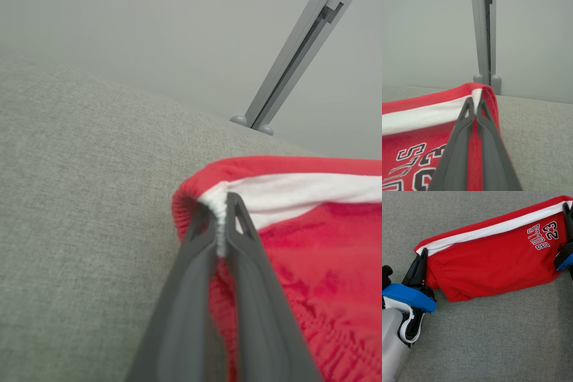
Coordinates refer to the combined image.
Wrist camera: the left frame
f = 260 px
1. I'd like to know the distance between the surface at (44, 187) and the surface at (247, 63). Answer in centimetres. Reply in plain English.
The distance from the surface at (44, 187) to the surface at (247, 63) is 45.0 cm.
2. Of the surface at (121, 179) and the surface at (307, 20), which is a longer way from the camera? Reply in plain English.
Between the surface at (121, 179) and the surface at (307, 20), the one lying at greater depth is the surface at (307, 20).
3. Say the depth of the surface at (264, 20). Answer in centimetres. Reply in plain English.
From the look of it, the surface at (264, 20) is 42.1 cm from the camera.
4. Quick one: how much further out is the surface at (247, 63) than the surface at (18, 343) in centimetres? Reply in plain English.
With the surface at (18, 343) set to zero depth, the surface at (247, 63) sits at 38.0 cm.
